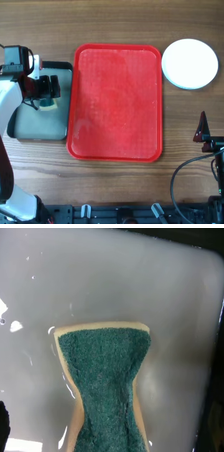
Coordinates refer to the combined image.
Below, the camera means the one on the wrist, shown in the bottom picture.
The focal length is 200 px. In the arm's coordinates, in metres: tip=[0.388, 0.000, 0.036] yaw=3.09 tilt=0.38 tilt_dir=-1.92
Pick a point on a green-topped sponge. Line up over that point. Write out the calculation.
Green-topped sponge: pixel (106, 383)
Going straight down, the gripper lands at: (103, 397)
Error right in the picture ≈ 0.002 m
Error up in the picture ≈ 0.008 m
Picture right, in the arm's axes = (cos(yaw), sin(yaw)) = (cos(3.09), sin(3.09)) = (-0.999, 0.052)
Picture up, in the arm's axes = (-sin(yaw), cos(yaw)) = (-0.052, -0.999)
Move = error right · picture right + error up · picture up = 0.002 · (-0.999, 0.052) + 0.008 · (-0.052, -0.999) = (-0.002, -0.008) m
Target = tip + move = (0.388, 0.000) + (-0.002, -0.008) = (0.386, -0.008) m
Length of the move = √((-0.002)² + (-0.008)²) = 0.008 m
Already lined up (within 0.02 m)? 0.008 < 0.02, so yes
